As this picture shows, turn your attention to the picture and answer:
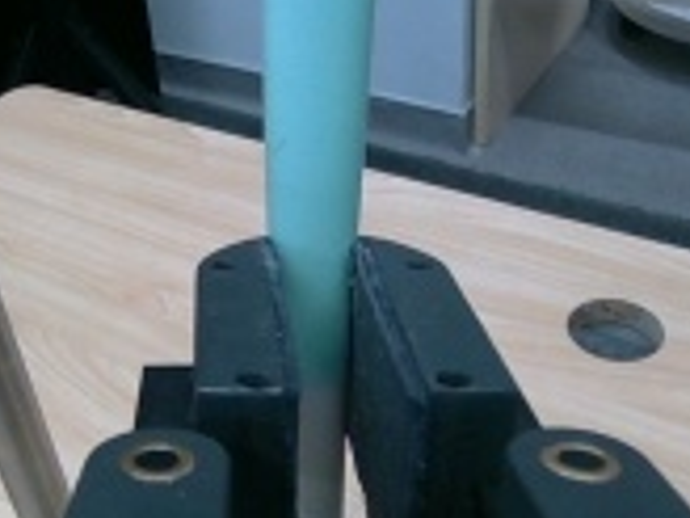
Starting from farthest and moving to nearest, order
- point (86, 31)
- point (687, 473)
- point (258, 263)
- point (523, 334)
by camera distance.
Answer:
point (86, 31) > point (523, 334) > point (687, 473) > point (258, 263)

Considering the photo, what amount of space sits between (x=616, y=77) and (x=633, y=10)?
0.160m

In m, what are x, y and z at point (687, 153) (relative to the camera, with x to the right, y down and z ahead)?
(0.607, -0.189, 1.720)

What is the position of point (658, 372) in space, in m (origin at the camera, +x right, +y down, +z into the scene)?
(0.158, 0.058, 0.490)

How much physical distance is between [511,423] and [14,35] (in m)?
1.846

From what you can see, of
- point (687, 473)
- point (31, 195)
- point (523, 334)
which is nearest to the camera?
point (687, 473)

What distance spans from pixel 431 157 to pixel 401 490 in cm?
170.4

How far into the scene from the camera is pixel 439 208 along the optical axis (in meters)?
0.613

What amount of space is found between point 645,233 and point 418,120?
0.470 meters

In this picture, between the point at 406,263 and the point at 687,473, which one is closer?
the point at 406,263

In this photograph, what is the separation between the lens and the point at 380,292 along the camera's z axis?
0.094 metres

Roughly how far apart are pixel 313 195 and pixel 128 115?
2.218 ft

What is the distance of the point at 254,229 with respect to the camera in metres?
0.608

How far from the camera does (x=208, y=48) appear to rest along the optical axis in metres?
1.895

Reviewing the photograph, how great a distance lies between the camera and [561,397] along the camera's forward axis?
0.479m

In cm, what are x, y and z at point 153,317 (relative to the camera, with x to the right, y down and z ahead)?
(-11.6, 3.5, 54.2)

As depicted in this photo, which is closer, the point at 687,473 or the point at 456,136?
the point at 687,473

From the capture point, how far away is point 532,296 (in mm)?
541

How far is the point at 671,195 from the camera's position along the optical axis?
5.334 ft

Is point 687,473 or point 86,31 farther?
point 86,31

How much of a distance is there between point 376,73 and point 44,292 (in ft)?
4.176

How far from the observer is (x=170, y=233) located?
0.607 metres

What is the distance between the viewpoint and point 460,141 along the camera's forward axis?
1770 millimetres
